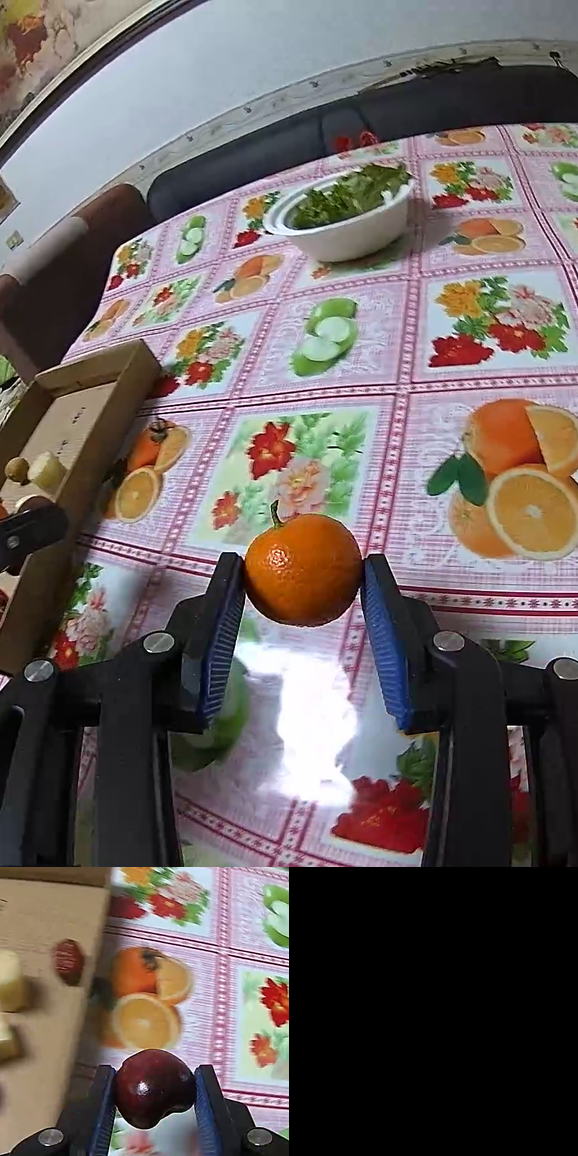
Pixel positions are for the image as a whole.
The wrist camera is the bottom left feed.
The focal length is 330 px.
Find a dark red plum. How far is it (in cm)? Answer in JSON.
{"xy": [154, 1088], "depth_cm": 10.7}
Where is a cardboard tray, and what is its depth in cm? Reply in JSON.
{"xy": [41, 869], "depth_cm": 28.3}
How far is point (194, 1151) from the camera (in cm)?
17.5
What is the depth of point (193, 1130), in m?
0.183
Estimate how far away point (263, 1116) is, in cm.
19.0
